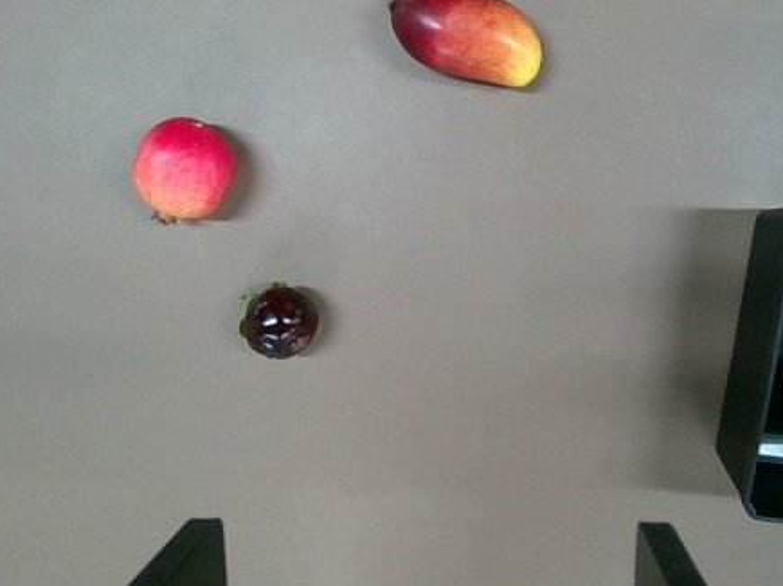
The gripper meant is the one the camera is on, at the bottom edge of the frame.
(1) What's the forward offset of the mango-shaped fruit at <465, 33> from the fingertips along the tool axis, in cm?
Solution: 37.1cm.
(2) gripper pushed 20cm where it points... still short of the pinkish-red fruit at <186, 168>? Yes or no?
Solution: Yes
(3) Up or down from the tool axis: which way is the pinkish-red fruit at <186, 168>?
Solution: The gripper should go up.
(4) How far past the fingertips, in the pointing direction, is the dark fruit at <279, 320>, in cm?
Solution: It's 40.0cm.
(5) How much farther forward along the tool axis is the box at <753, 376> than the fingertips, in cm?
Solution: 37.7cm in the pointing direction.
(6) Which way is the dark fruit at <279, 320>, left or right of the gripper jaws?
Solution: Going by the photo, left.
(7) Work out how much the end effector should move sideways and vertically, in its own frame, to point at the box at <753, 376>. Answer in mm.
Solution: It's 227mm to the right and 34mm down.
